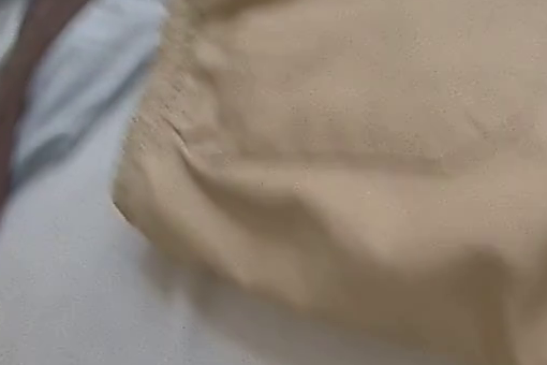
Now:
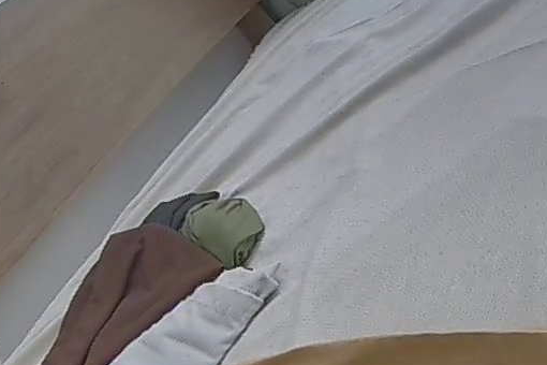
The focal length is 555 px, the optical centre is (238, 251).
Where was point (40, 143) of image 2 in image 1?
out of view
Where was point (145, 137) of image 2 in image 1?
out of view
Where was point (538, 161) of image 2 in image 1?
out of view
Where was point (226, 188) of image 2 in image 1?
out of view
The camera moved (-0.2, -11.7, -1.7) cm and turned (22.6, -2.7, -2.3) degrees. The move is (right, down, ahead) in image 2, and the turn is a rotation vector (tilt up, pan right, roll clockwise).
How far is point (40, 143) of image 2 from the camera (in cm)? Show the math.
Same point in image 1: out of view, so can't triangulate
Depth by eye ≈ 106.2 cm
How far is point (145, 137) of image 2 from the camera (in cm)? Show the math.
Same point in image 1: out of view, so can't triangulate
Depth by eye ≈ 119.9 cm
